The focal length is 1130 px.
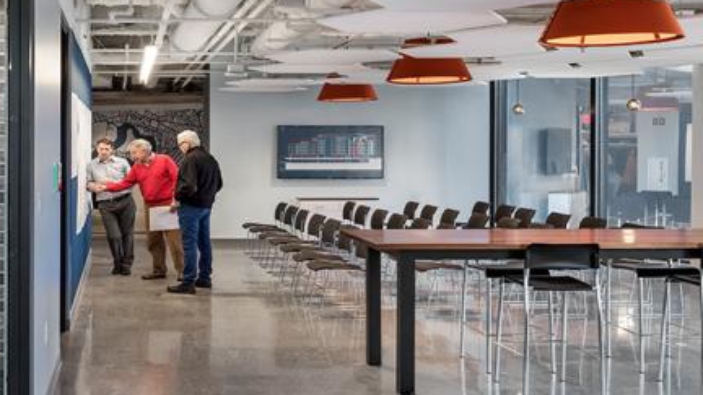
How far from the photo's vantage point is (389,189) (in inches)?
802

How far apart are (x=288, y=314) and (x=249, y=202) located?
9572 millimetres

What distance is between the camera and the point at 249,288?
12.7m

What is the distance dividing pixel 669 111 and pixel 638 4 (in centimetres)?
899

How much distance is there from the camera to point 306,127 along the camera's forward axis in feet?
65.9

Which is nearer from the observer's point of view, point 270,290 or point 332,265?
point 332,265

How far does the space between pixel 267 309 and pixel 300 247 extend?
141 centimetres

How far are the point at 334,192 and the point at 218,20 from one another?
9575 mm

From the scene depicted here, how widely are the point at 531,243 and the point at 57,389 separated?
3.07 m

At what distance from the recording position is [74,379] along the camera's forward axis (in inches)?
282

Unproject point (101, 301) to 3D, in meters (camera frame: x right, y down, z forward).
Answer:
(-2.58, 1.07, 11.47)

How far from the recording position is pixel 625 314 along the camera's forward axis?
10836 mm

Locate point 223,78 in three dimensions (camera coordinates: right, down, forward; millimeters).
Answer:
(-2200, -2037, 19416)

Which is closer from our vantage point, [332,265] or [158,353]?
[158,353]

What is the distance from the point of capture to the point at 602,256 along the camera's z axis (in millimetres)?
7536

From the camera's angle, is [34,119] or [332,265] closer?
[34,119]

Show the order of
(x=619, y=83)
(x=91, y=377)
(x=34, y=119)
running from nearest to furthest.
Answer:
(x=34, y=119)
(x=91, y=377)
(x=619, y=83)

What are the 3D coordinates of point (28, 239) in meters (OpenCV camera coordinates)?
(-1.49, 0.19, 5.11)

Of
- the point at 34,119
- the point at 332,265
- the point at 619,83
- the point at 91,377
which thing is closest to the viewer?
the point at 34,119

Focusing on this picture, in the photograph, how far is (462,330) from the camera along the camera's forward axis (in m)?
8.38

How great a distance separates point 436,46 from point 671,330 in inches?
129

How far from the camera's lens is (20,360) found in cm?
507

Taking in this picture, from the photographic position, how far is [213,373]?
7451mm
